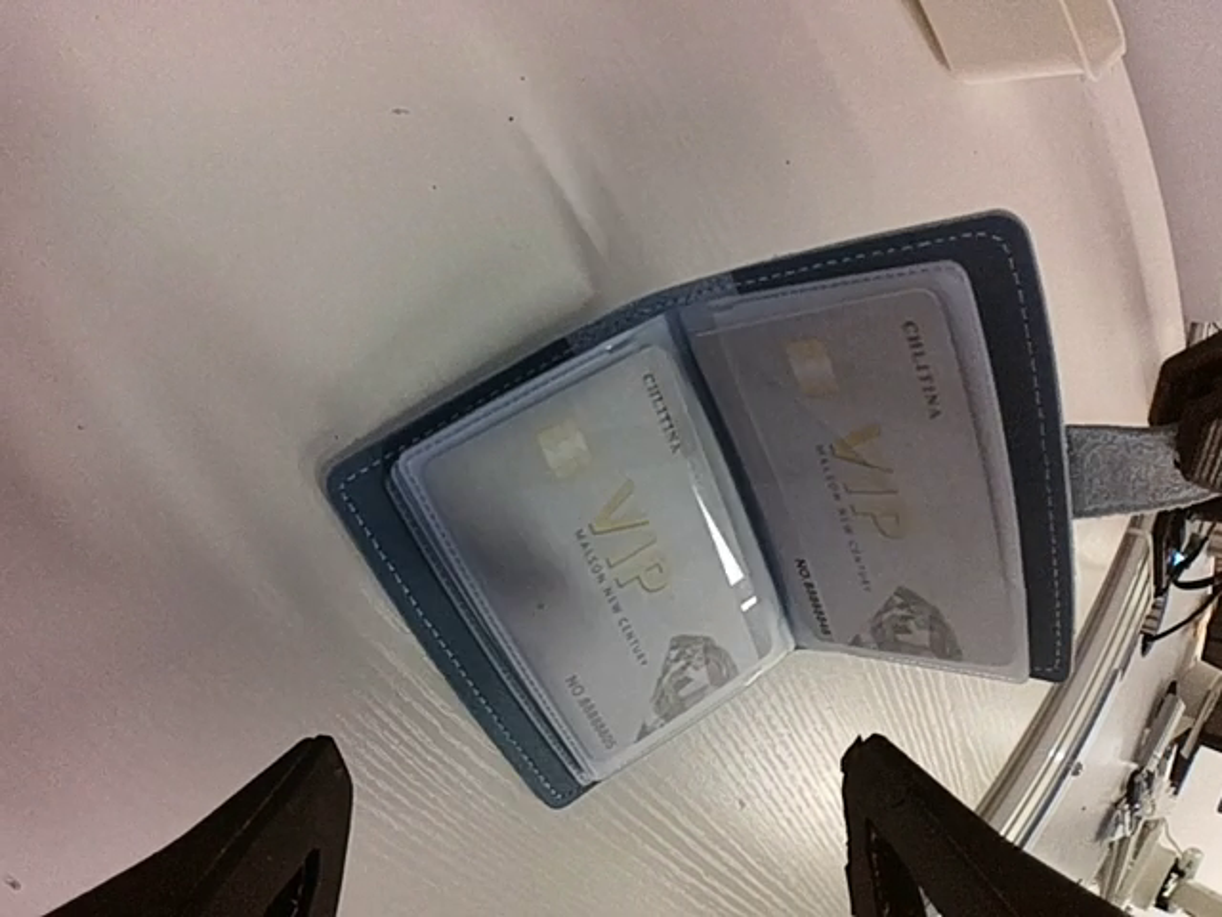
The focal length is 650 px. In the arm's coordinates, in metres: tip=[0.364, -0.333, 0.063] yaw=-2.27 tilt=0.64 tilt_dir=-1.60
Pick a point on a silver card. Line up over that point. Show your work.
Silver card: pixel (579, 516)
Spot straight below the gripper: (483, 683)
Gap right in the picture: about 0.021 m
Gap up in the picture: about 0.036 m
Picture right, in the arm's axes = (cos(yaw), sin(yaw)) = (cos(-2.27), sin(-2.27)) = (-0.644, -0.765)
Picture up, in the arm's axes = (-sin(yaw), cos(yaw)) = (0.765, -0.644)
Move = gap right * picture right + gap up * picture up = 0.021 * (-0.644, -0.765) + 0.036 * (0.765, -0.644) = (0.014, -0.039) m
New position = tip + move = (0.364, -0.333) + (0.014, -0.039) = (0.378, -0.372) m
Distance to move = sqrt(0.014^2 + (-0.039)^2) = 0.041 m
Lined up before the move (within 0.02 m)? 0.041 >= 0.02, so no
